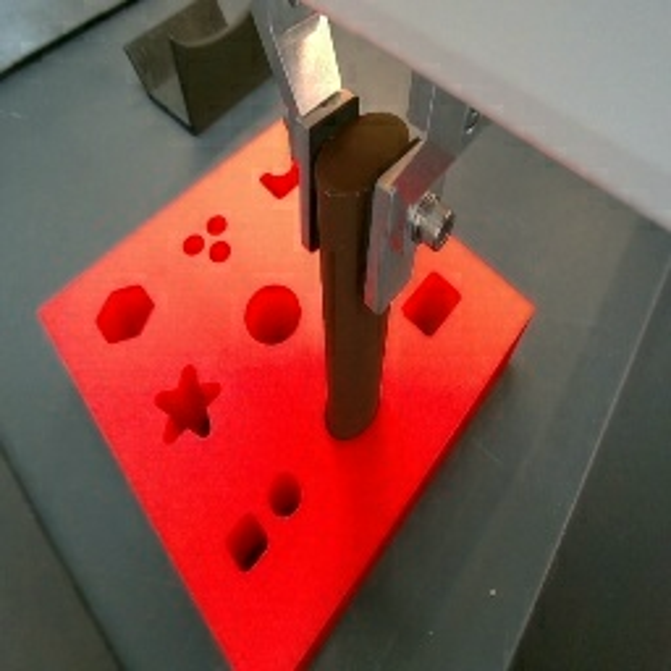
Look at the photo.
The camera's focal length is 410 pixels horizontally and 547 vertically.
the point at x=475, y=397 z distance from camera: 24 centimetres
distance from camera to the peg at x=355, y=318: 16 centimetres
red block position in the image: x=158, y=397
